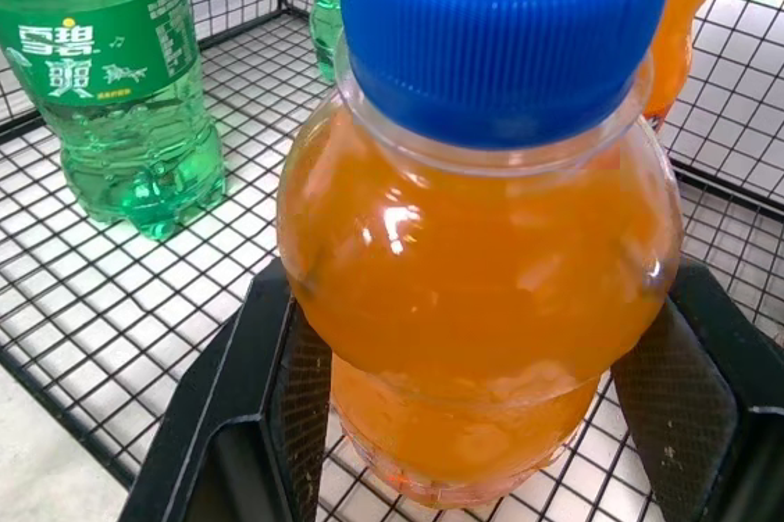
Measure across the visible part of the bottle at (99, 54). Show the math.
True size ~ 6.1 cm
Edge pixels: (25, 90), (190, 12)
Apparent size = sqrt((190 - 25)**2 + (90 - 12)**2) = 183 px
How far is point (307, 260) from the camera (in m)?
0.067
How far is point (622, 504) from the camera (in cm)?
17.2
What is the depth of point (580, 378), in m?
0.067
